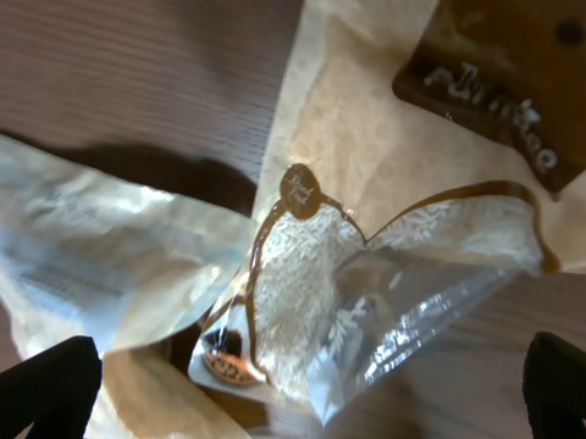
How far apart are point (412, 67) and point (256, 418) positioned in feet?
0.745

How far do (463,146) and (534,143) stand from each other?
0.023 meters

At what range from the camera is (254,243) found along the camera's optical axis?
0.601ft

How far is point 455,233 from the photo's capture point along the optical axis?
0.135m

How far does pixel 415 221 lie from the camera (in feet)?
0.466

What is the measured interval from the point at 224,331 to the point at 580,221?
0.516 feet

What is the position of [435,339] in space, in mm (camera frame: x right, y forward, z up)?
(77, 216, -65)

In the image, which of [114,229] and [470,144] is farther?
[114,229]

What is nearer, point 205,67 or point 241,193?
point 205,67

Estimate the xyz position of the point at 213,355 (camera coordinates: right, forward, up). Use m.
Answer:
(-0.042, 0.205, -0.071)

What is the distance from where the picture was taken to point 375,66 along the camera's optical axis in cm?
14.4

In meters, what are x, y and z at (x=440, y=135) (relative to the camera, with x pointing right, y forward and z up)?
(0.050, 0.135, 0.028)

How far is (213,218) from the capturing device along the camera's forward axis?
169 millimetres

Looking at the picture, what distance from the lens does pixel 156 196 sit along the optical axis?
0.167 meters

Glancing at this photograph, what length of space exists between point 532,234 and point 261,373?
0.127 meters

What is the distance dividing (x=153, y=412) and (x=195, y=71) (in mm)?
161

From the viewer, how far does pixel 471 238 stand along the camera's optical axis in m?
0.133

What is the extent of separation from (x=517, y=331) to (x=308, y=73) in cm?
17.0

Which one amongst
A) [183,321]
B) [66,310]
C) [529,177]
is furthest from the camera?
[183,321]

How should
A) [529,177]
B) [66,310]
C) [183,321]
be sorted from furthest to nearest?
[183,321] > [66,310] > [529,177]

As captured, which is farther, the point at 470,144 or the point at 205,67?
the point at 205,67

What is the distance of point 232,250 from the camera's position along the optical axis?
0.173m

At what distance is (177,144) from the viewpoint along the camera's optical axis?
0.180 metres
